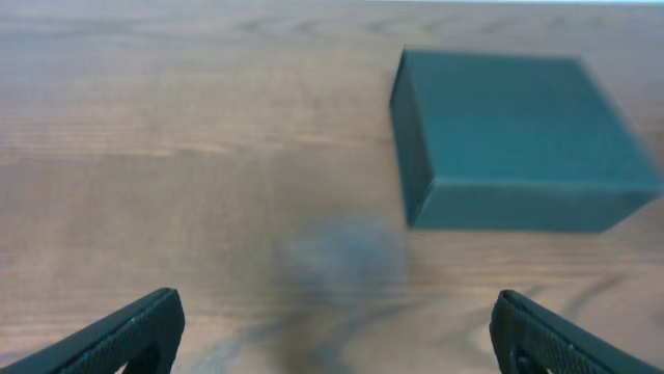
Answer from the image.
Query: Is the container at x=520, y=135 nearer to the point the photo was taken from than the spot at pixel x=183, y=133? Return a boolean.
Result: true
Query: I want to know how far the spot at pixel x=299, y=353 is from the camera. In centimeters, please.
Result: Looks like 26.0 centimeters.
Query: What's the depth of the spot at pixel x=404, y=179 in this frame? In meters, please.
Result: It's 0.350 meters away.
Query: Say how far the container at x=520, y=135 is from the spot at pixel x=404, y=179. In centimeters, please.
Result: 11.3 centimeters
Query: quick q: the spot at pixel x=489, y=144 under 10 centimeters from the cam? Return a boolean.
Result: false
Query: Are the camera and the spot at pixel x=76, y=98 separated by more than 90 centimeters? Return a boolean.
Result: false
